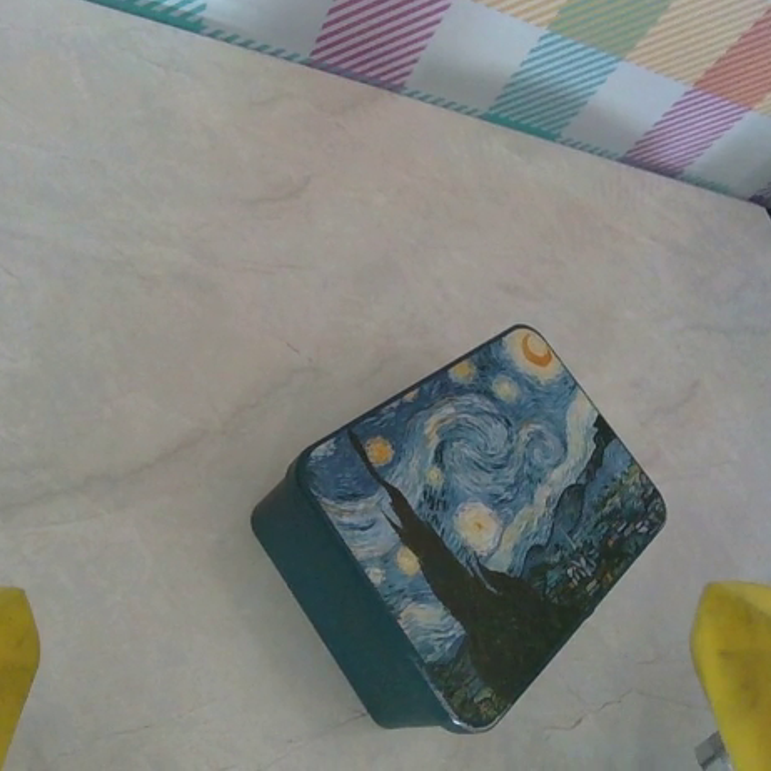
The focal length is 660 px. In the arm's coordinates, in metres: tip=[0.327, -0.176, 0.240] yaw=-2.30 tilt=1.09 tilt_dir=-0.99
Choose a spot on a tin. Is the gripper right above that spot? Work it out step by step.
Tin: pixel (476, 529)
Spot straight below the gripper: (119, 730)
Error right in the image ~ 0.123 m
Error up in the image ~ 0.075 m
Image right, in the arm's axes = (cos(yaw), sin(yaw)) = (cos(-2.30), sin(-2.30)) = (-0.666, -0.746)
Image up, in the arm's axes = (-sin(yaw), cos(yaw)) = (0.746, -0.666)
Move = error right * image right + error up * image up = 0.123 * (-0.666, -0.746) + 0.075 * (0.746, -0.666) = (-0.026, -0.142) m
New position = tip + move = (0.327, -0.176) + (-0.026, -0.142) = (0.301, -0.318) m
Length of the move = sqrt((-0.026)**2 + (-0.142)**2) = 0.144 m
Lined up (within 0.02 m)? 0.144 >= 0.02, so no
